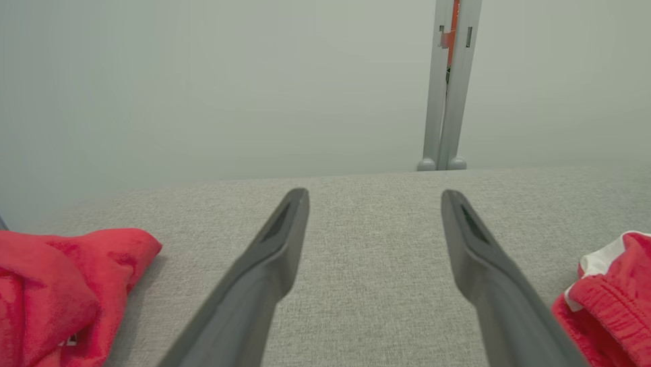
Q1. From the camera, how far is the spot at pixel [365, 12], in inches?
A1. 21.7

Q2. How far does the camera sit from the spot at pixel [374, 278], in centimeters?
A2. 23.7

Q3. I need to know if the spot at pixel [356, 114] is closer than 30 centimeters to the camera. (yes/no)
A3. No

